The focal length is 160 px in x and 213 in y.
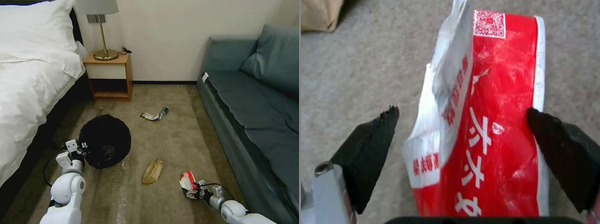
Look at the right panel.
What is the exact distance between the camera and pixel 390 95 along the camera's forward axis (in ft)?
0.526

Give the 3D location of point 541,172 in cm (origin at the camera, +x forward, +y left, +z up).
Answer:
(10.6, -6.1, -3.0)

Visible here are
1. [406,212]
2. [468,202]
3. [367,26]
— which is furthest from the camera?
[367,26]

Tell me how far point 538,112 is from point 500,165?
0.039 meters

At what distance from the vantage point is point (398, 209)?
126 millimetres

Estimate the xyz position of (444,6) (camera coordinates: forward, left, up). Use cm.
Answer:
(18.4, 0.8, 9.2)

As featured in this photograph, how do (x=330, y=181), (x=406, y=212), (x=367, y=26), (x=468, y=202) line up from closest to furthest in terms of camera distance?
(x=330, y=181) < (x=468, y=202) < (x=406, y=212) < (x=367, y=26)

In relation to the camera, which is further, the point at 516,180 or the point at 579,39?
the point at 579,39

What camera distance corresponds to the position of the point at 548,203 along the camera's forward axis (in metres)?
0.106

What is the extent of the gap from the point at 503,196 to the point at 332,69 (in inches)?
8.24

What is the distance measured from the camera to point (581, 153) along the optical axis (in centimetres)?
7.9

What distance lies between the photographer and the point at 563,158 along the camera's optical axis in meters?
0.091

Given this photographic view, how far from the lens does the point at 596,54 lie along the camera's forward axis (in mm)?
134

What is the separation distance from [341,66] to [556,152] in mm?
221

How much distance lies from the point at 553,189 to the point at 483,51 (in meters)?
0.098

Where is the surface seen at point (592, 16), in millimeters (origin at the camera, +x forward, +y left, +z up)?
(146, -130, 66)

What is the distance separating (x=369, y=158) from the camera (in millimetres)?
82

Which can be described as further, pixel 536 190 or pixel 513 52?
pixel 513 52

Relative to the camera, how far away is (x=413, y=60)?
168 millimetres

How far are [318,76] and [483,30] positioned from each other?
0.635ft

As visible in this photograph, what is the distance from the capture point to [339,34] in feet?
0.675

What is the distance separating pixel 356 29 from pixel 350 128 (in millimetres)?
103

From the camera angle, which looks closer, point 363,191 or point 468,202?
point 363,191
